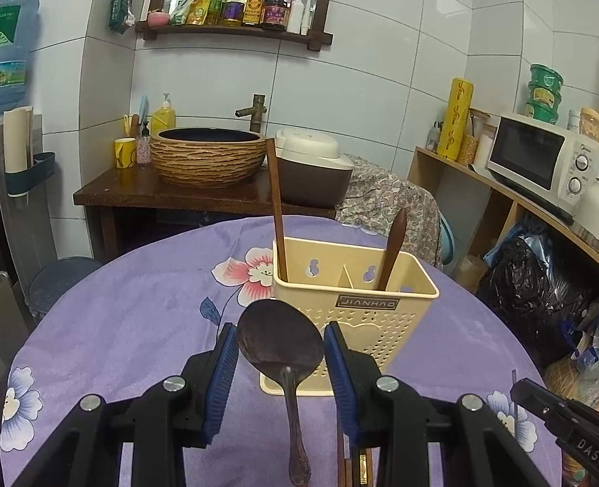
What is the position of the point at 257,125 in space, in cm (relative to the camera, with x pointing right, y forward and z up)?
(-15.6, 103.0, 45.2)

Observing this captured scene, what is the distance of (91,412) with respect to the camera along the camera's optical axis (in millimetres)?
54

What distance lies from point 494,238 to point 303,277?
1100mm

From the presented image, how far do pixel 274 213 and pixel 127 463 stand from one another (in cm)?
26.3

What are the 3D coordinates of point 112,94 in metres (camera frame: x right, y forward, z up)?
(-0.661, 0.781, 0.554)

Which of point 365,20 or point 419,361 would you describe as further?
point 365,20

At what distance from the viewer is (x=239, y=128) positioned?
1.10 metres

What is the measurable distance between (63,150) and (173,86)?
0.52 metres

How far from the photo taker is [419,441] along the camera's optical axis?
5.3cm

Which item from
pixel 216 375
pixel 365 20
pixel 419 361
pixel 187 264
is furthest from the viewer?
pixel 365 20

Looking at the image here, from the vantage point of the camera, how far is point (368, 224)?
83.4 centimetres

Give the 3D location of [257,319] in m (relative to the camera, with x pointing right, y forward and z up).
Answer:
(-0.018, 0.121, -0.033)

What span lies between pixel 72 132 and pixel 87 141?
7.6 cm

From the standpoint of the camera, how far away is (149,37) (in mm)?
822

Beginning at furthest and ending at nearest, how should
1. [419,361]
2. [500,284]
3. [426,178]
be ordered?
[426,178], [500,284], [419,361]

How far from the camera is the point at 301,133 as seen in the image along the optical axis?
78.8 cm

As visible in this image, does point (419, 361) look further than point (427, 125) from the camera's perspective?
No

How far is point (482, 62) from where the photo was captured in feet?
3.10

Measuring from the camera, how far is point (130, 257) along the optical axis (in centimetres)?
43.4

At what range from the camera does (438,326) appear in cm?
42.0

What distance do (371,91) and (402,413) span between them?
1284 mm

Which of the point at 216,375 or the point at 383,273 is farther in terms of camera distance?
the point at 383,273

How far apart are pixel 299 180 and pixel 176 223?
65.5 centimetres
